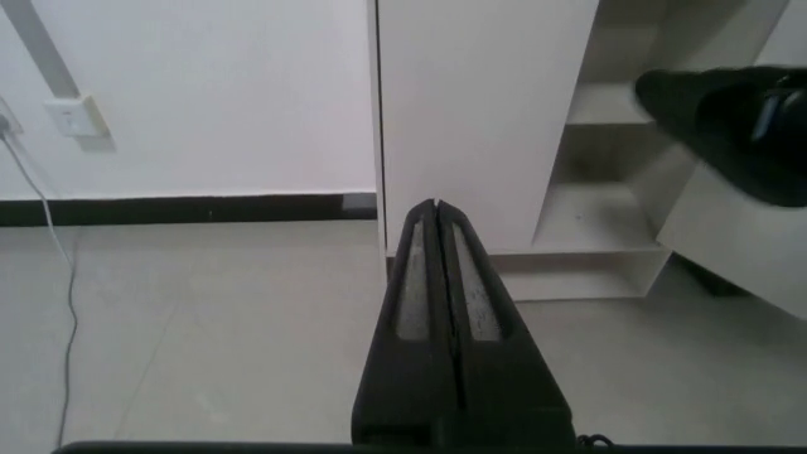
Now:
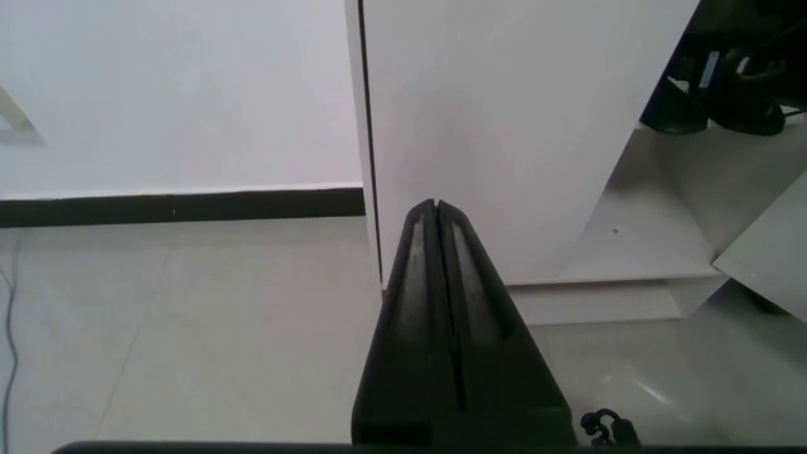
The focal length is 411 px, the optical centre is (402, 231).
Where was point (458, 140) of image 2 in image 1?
[444, 122]
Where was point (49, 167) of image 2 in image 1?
[115, 171]
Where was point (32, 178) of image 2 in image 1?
[99, 181]
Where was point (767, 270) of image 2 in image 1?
[691, 238]
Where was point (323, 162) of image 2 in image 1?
[339, 169]
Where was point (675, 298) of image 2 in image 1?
[630, 276]
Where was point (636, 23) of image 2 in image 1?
[556, 40]
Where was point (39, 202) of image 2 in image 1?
[101, 202]
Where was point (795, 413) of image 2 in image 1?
[733, 366]
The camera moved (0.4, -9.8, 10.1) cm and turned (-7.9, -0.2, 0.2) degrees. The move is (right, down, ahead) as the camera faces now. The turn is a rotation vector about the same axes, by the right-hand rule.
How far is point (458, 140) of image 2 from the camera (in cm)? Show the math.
In image 1: (444, 122)
Lens distortion: small
Corrected for the turn = (444, 122) rotated by (7.9, 0.2, -0.2) degrees = (447, 58)
Parallax in y = 58 - 140 = -82 px
Pixels from centre = 58 - 231 = -173 px
Depth = (focal length × move down - pixels from centre × move ahead) / parallax = (411 × (-9.8) - (-173) × 10.1) / (-82) = (-4027.8 - (-1747.3)) / (-82) = -2280.5 / (-82) = 27.8 cm
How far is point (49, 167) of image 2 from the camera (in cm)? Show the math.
In image 1: (115, 171)
Lens distortion: small
Corrected for the turn = (115, 171) rotated by (7.9, 0.2, -0.2) degrees = (108, 113)
Parallax in x = 108 - 49 = 59 px
Pixels from centre = 108 - 402 = -294 px
Depth = (focal length × move right - pixels from centre × move ahead) / parallax = (411 × 0.4 - (-294) × 10.1) / 59 = (164.4 - (-2969.4)) / 59 = 3133.8 / 59 = 53.1 cm
